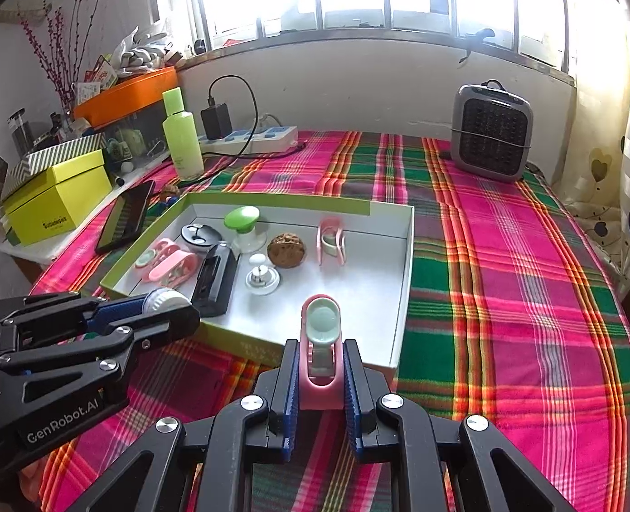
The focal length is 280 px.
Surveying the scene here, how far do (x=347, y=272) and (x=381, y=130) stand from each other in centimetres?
46.2

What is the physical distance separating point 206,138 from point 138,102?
7.47 inches

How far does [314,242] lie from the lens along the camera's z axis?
0.251m

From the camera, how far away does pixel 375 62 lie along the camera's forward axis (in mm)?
466

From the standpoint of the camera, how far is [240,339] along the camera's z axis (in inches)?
5.86

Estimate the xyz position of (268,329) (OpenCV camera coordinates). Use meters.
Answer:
(-0.032, 0.050, 0.188)

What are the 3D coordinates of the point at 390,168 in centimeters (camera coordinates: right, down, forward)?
(10.3, -12.1, 36.4)

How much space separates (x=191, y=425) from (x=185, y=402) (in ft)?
0.339

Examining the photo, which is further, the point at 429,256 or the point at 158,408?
the point at 429,256

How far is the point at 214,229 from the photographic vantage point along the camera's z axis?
286 mm

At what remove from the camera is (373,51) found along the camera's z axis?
1.477 ft

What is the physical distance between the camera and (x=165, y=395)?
15.2 centimetres

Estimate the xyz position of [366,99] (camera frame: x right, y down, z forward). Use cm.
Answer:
(10.9, -33.6, 52.4)

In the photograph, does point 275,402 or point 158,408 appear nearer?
point 275,402

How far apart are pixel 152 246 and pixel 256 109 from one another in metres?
0.486

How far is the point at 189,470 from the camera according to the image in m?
0.057

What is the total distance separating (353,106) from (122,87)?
503 mm

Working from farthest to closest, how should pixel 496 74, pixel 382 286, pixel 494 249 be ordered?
pixel 496 74 → pixel 494 249 → pixel 382 286

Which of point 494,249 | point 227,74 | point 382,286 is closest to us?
point 382,286

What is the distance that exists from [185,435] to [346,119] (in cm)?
62.3

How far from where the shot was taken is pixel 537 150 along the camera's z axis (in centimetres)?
45.6

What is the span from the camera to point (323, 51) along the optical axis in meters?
0.475

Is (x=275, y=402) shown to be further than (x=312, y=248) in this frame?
No
